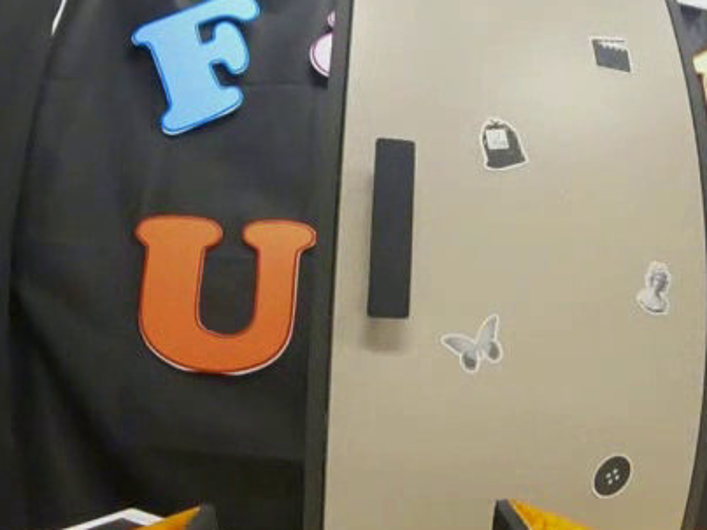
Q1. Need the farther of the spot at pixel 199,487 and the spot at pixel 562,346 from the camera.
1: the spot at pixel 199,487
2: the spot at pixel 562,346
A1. 1

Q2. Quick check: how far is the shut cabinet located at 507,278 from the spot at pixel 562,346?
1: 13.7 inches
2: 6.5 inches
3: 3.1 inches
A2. 3

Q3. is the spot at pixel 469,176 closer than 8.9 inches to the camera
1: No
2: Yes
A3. 1

